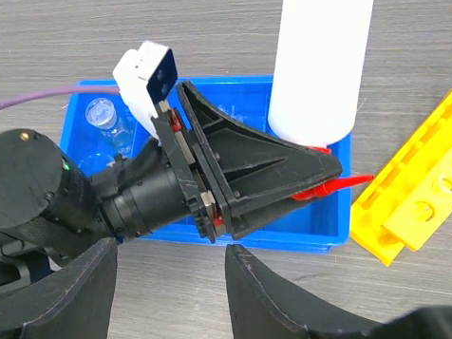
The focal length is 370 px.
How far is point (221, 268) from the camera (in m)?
0.48
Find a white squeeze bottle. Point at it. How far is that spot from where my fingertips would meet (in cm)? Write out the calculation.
Where the fingertips would meet: pixel (169, 254), depth ≈ 14.9 cm
White squeeze bottle: pixel (325, 20), depth ≈ 23.4 cm
Ahead = object depth − fingertip depth = 23.4 − 14.9 = 8.5 cm
Right of the fingertips ≈ 9.7 cm
Down from the fingertips ≈ -13.8 cm
Total distance = √(ahead² + right² + down²) = √(8.5² + 9.7² + (-13.8)²) = 18.9 cm
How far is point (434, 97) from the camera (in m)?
0.47
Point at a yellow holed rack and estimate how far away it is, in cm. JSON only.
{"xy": [428, 177], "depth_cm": 36.7}
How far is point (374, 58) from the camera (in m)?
0.51
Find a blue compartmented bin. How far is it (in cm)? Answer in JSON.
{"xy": [312, 221], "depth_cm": 46.5}
